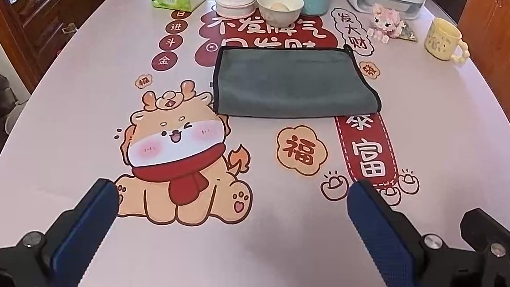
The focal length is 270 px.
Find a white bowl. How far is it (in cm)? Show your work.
Position in the image: (279, 7)
Opposite edges: (258, 7), (301, 10)
Span in the image = sqrt((301 - 258)^2 + (10 - 7)^2) = 43 px
Real span: about 9.7 cm
Depth = focal length * real span / span in the image = 270 * 9.7 / 43 = 60.9 cm
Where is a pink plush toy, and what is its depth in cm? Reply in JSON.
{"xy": [387, 27], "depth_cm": 57.6}
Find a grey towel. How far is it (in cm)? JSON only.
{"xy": [262, 83], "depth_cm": 48.5}
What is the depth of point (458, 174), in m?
0.349
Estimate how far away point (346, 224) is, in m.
0.324
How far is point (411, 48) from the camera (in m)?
0.589
